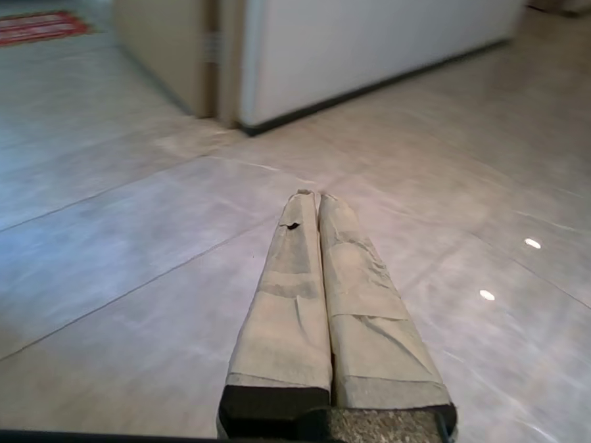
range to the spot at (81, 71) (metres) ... 1.7
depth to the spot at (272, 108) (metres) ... 1.5
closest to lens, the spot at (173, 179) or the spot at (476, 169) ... spot at (173, 179)
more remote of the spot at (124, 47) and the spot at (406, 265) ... spot at (124, 47)
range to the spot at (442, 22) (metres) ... 2.0
